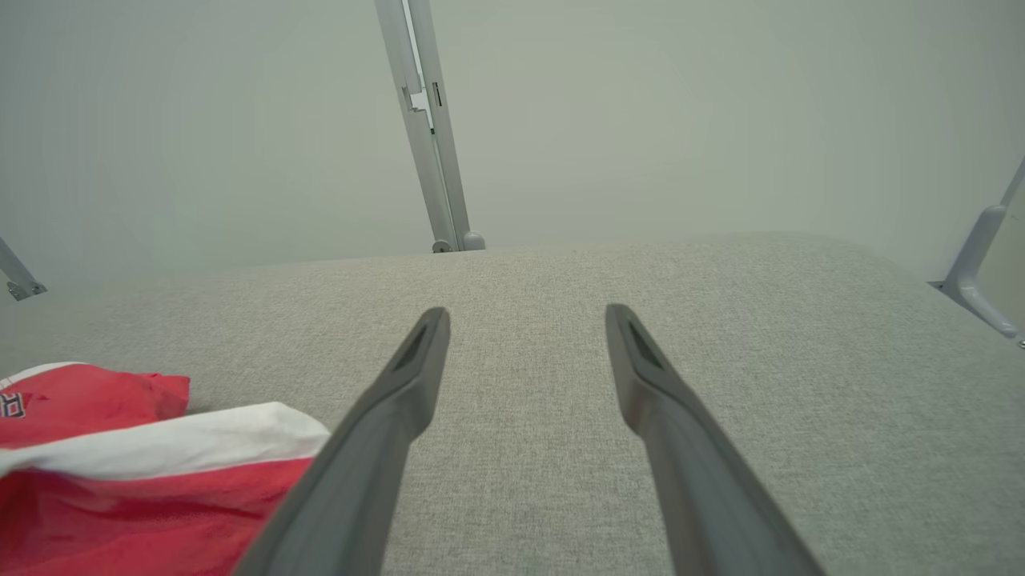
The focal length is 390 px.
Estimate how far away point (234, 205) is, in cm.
72.6
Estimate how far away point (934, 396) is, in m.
0.210
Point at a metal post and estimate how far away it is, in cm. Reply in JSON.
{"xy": [425, 136], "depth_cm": 64.7}
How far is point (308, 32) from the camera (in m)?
0.567
